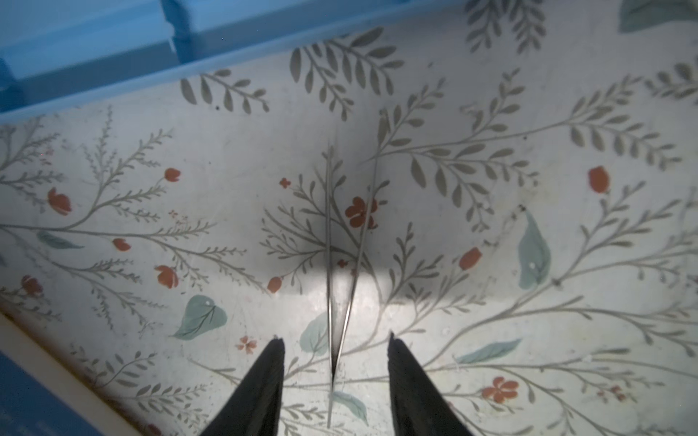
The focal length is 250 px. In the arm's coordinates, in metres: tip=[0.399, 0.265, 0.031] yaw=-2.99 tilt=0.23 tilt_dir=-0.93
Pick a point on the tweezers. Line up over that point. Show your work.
Tweezers: pixel (329, 242)
Going straight down, the gripper lands at: (338, 317)
Offset right in the image ≈ -0.004 m
Offset up in the image ≈ 0.035 m
Image right, in the arm's axes = (cos(yaw), sin(yaw)) = (cos(-2.99), sin(-2.99)) = (-0.989, -0.151)
Image up, in the arm's axes = (-sin(yaw), cos(yaw)) = (0.151, -0.989)
Move = offset right * image right + offset up * image up = -0.004 * (-0.989, -0.151) + 0.035 * (0.151, -0.989) = (0.009, -0.034) m
New position = tip + move = (0.399, 0.265) + (0.009, -0.034) = (0.408, 0.231) m
Distance to move = sqrt(0.009^2 + (-0.034)^2) = 0.035 m
Lined up before the move (within 0.02 m)? 0.035 >= 0.02, so no
